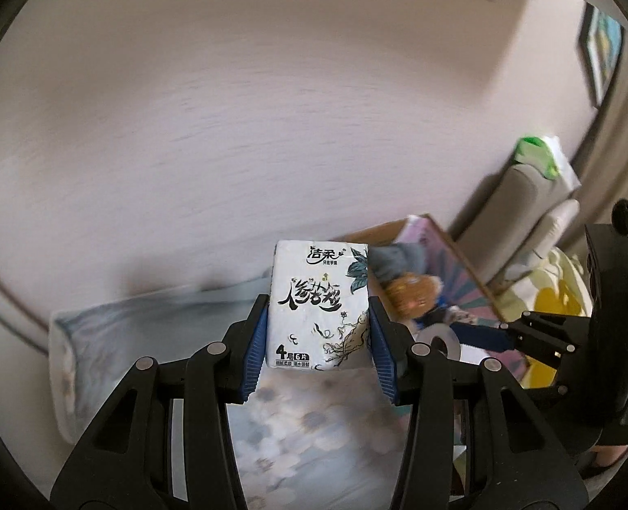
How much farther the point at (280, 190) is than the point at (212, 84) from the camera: twelve centimetres.
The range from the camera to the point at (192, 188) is twenty-one centimetres.
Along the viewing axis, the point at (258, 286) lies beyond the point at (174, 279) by seven centimetres.
